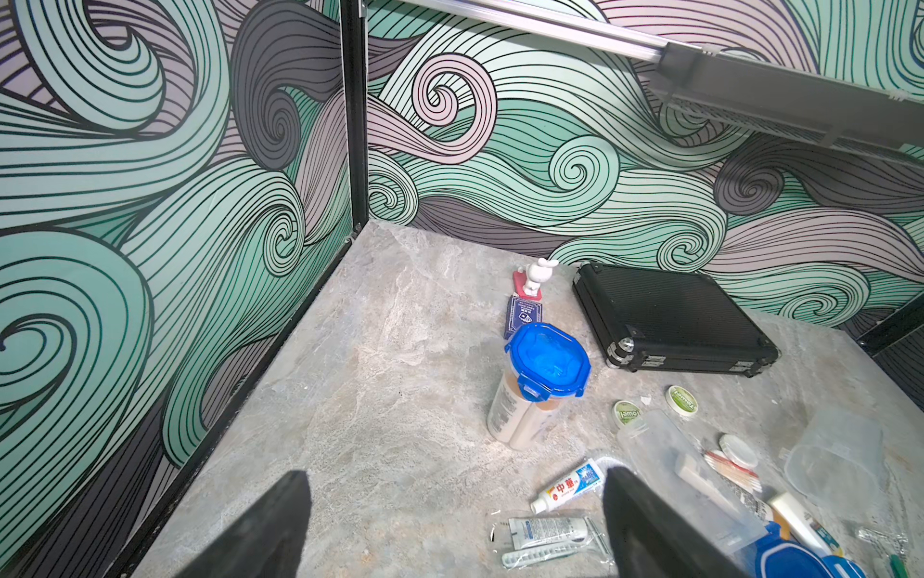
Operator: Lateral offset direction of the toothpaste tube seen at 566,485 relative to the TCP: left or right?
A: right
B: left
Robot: A
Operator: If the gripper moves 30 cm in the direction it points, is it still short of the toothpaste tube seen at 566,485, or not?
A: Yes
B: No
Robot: B
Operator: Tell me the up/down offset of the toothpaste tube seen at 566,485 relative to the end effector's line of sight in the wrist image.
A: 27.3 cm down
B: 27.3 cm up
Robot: A
